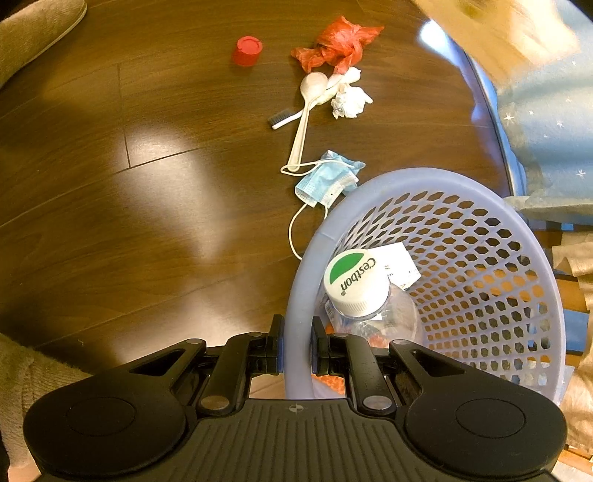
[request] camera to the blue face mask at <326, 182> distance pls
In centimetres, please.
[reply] 28.6
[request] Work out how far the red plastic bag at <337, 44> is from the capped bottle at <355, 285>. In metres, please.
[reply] 0.328
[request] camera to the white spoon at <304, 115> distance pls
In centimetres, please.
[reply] 29.6
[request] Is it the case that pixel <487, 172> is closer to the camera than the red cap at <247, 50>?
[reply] No.
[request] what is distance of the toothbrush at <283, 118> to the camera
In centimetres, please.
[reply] 28.9
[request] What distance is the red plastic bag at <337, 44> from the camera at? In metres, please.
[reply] 0.273
